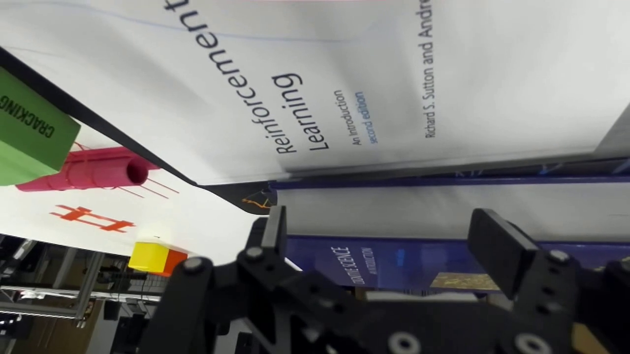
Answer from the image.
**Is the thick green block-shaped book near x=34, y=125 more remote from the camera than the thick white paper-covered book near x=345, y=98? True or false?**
True

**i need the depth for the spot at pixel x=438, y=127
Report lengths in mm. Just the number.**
159

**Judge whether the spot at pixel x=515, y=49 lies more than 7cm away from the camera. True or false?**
True

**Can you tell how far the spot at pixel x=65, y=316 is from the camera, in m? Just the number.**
1.682

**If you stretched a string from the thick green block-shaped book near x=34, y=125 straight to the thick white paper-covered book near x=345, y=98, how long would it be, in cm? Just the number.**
21.7

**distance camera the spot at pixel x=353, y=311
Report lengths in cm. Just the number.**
8.2

